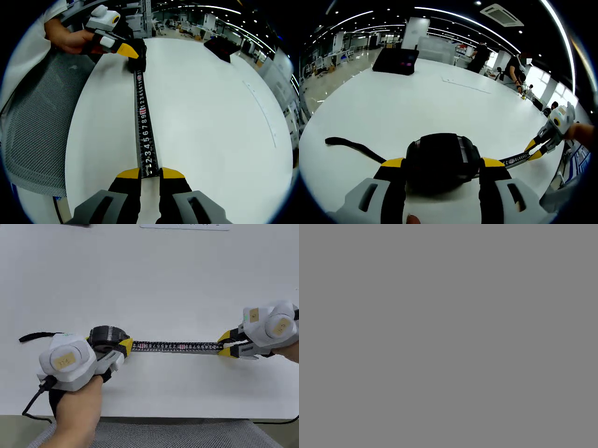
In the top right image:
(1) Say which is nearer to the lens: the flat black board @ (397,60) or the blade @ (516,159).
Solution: The blade is in front.
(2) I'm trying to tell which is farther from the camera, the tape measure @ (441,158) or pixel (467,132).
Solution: It's pixel (467,132).
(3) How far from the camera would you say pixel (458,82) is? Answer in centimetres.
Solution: That's 54.5 cm.
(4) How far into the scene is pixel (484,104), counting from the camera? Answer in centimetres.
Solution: Around 40.4 cm.
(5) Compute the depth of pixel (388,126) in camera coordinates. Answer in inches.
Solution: I'd estimate 7.1 in.
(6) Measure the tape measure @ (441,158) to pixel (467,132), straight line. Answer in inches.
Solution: It comes to 6.7 in.
